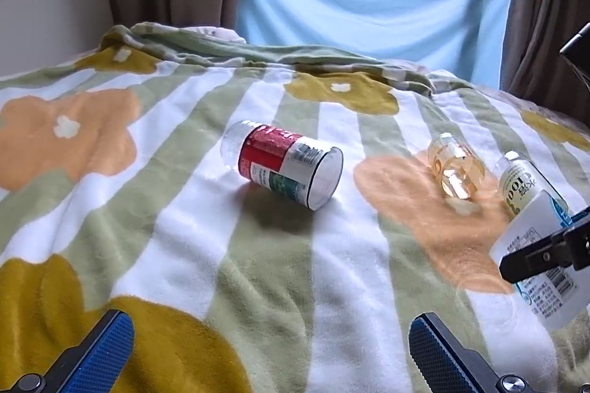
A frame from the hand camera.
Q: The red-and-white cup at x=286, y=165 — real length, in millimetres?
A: Probably 138 mm.
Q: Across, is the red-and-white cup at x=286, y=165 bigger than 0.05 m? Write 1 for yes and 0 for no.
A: 1
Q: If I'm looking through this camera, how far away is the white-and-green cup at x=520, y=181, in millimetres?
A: 304 mm or so.
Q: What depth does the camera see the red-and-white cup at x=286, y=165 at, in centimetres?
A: About 30.8 cm from the camera.
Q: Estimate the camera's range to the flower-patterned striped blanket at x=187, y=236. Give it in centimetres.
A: Estimated at 27.3 cm.
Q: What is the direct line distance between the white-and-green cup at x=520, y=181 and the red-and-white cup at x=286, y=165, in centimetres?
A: Best guess: 27.9 cm.
